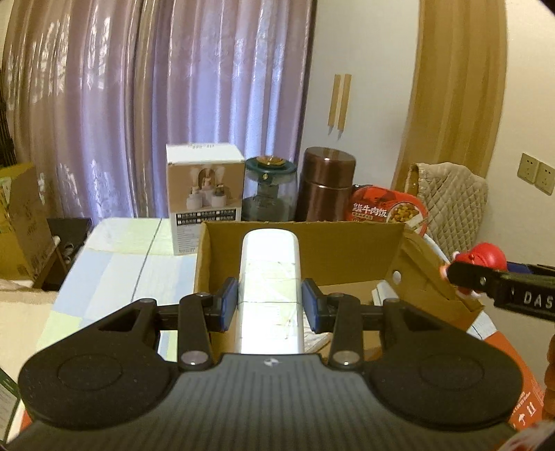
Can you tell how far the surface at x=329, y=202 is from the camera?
Approx. 51.3 cm
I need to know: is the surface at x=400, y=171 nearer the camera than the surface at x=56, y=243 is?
Yep
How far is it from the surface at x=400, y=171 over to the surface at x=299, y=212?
Approx. 32.5 cm
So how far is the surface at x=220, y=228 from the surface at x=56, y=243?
Approx. 108.9 cm
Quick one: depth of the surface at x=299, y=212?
Approx. 54.3 cm
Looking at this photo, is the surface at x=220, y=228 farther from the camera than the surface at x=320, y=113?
Nope
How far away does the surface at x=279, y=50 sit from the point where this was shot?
Approx. 112.2 cm
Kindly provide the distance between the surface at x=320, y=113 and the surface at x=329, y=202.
Approx. 72.9 cm
